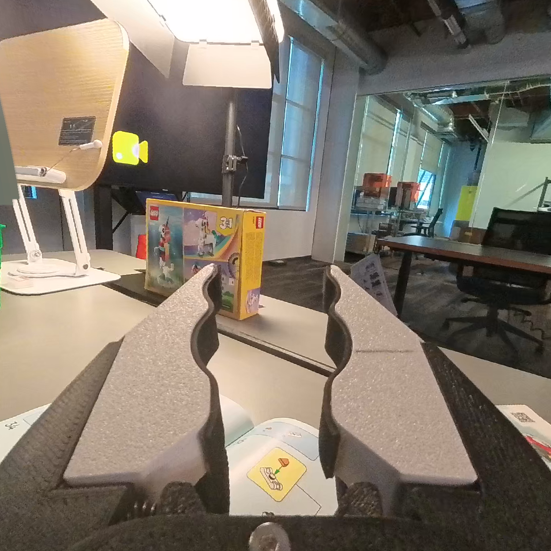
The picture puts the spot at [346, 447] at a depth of 6.8 centimetres.
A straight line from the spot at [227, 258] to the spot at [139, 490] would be 40.8 centimetres long.
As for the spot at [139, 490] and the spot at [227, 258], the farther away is the spot at [227, 258].
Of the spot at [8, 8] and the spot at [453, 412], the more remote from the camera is the spot at [8, 8].
